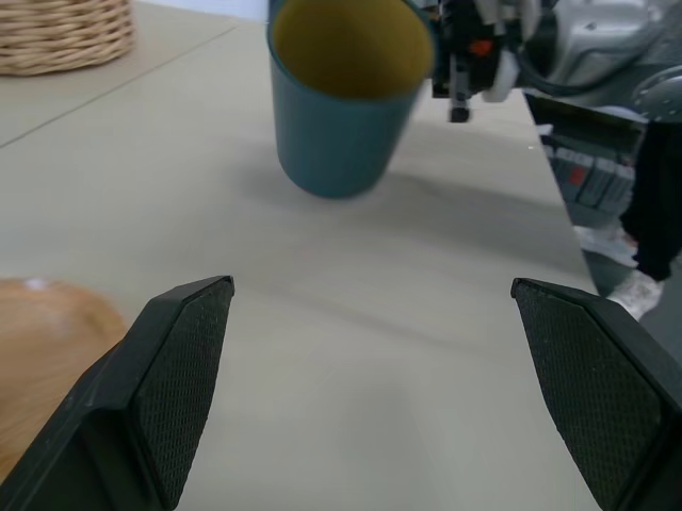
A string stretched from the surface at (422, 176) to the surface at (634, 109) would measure 6 inches.
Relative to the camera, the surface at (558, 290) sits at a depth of 3 inches.
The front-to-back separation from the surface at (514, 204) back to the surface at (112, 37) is 5 inches.
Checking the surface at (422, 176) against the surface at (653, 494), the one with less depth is the surface at (653, 494).
